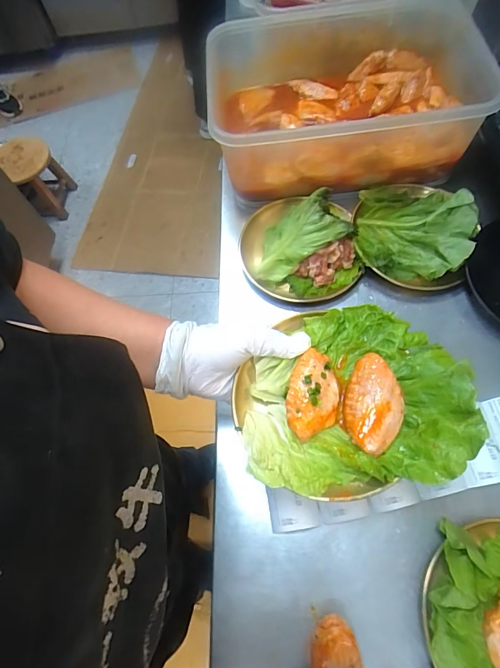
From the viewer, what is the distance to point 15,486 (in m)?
0.140

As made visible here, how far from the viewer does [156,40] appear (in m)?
1.712

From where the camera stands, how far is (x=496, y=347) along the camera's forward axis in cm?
45.1

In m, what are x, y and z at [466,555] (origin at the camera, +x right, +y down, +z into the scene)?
(0.188, 0.192, 0.335)

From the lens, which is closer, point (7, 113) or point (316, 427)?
point (316, 427)

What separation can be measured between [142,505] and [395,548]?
273mm

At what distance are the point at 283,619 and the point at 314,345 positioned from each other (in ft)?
0.824

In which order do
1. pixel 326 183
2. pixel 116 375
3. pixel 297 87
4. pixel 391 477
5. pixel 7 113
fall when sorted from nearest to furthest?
pixel 116 375
pixel 391 477
pixel 326 183
pixel 297 87
pixel 7 113

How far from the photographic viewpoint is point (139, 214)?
1.626 m

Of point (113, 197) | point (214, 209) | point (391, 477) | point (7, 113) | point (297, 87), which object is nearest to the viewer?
point (391, 477)

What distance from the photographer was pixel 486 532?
0.358 metres

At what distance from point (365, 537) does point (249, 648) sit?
14.4 centimetres

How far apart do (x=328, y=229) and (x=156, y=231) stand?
4.085 ft

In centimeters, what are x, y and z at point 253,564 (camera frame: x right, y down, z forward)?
(0.4, 22.4, 37.5)

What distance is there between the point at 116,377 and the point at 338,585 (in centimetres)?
30.0

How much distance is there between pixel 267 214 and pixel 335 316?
230 millimetres

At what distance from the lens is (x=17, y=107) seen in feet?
6.627

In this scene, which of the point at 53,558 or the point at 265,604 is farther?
the point at 265,604

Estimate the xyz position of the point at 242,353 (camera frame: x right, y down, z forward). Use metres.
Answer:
(-0.006, 0.017, 0.337)

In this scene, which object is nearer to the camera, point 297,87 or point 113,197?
point 297,87

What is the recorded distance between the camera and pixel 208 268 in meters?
1.446

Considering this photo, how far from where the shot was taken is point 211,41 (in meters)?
0.560

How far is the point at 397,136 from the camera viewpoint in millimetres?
465
